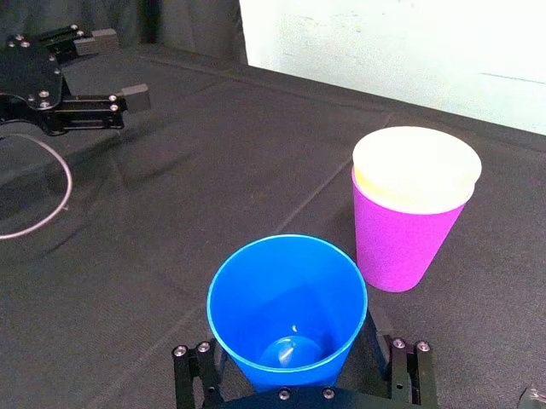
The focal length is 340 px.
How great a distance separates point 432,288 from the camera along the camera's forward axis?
224mm

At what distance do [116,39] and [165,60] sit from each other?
359mm

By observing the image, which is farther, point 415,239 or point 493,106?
point 493,106

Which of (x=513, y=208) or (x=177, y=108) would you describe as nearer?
(x=513, y=208)

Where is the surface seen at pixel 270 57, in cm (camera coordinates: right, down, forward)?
(-1.7, -39.8, 87.3)

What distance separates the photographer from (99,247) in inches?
10.85

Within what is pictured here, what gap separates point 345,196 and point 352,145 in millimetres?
84

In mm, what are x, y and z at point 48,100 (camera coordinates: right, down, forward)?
(-154, -74, 225)

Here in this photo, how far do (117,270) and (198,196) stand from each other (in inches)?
3.81

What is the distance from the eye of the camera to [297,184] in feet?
1.04

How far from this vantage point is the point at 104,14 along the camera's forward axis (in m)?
0.64

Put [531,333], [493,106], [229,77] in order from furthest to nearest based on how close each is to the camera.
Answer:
[493,106] > [229,77] > [531,333]

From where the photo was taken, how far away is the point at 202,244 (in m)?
0.27

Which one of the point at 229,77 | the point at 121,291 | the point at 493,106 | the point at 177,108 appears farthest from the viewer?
the point at 493,106

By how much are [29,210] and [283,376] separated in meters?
0.31

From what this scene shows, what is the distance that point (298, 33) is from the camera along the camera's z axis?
77.6cm

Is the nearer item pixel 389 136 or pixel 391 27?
pixel 389 136

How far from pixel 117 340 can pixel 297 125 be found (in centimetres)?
28.9

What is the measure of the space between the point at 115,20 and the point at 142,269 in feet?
2.03

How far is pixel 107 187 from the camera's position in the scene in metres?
0.34

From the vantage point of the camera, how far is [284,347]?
187 millimetres

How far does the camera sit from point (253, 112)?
1.411 ft

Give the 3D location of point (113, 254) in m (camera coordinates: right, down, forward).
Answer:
(-0.131, 0.036, 0.269)
